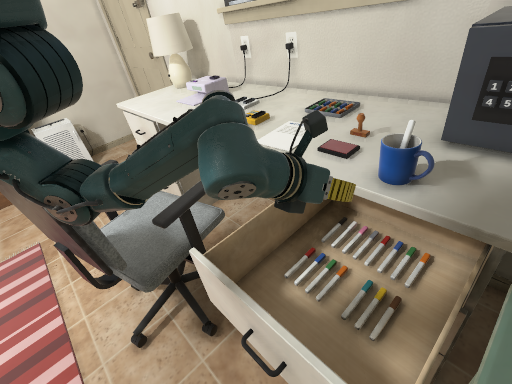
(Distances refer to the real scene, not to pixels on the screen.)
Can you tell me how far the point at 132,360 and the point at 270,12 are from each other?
1.680 metres

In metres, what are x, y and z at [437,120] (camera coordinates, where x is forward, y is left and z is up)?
(0.846, -0.574, 0.226)

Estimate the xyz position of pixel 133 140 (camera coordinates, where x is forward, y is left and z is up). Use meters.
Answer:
(3.343, 1.532, 0.644)

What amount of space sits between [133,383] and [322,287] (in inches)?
35.70

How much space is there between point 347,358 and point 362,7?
3.726ft

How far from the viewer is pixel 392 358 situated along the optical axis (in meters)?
0.542

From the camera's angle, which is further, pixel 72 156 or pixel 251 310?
pixel 72 156

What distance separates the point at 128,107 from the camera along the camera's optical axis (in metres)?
1.630

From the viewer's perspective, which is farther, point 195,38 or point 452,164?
point 195,38

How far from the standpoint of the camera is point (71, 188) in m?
0.398

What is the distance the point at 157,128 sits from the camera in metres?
1.505

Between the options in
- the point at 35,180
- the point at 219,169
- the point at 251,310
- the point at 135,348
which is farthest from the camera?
the point at 135,348

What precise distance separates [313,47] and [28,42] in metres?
1.148

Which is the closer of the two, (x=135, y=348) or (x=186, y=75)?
(x=135, y=348)

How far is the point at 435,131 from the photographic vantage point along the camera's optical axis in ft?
2.593

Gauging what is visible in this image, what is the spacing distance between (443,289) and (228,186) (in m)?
0.647

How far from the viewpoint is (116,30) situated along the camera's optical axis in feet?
8.828

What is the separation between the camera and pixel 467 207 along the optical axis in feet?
1.720

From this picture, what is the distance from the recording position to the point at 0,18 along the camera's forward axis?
295 mm

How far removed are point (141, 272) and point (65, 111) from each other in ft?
9.051

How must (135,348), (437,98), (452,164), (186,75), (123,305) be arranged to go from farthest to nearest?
1. (186,75)
2. (123,305)
3. (135,348)
4. (437,98)
5. (452,164)

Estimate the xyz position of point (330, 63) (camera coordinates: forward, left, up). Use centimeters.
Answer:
(119.1, -33.2, 57.2)

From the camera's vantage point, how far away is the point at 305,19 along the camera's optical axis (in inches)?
46.24
